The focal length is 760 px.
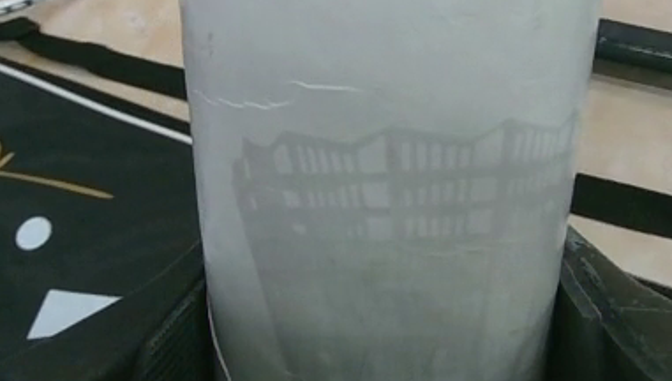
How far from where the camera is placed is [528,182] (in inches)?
3.53

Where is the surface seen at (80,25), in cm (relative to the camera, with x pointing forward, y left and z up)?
(44.4, 14.6, 9.5)

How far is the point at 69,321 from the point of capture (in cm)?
33.7

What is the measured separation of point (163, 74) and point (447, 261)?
13.64 inches

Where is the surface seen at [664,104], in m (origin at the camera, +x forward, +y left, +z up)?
(0.347, -0.155, 0.040)

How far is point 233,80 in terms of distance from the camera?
0.288 ft

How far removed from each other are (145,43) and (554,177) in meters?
0.37

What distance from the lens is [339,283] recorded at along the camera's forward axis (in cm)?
9.2

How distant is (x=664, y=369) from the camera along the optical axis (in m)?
0.07

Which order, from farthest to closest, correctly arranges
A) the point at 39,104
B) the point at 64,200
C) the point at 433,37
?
the point at 39,104, the point at 64,200, the point at 433,37

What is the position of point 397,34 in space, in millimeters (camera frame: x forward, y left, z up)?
(79, -7, 16)

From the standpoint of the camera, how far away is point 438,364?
0.10m

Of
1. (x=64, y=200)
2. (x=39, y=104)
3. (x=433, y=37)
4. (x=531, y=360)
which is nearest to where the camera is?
(x=433, y=37)

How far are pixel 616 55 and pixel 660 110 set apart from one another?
0.03 metres

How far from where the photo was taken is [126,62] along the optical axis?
1.386 feet

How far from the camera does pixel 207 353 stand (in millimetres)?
108

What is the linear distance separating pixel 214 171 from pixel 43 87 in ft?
1.11

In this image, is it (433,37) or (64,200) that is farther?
(64,200)

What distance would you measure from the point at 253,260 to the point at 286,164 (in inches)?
0.59

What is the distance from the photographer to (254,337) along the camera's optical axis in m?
0.10

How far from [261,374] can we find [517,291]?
0.04 meters
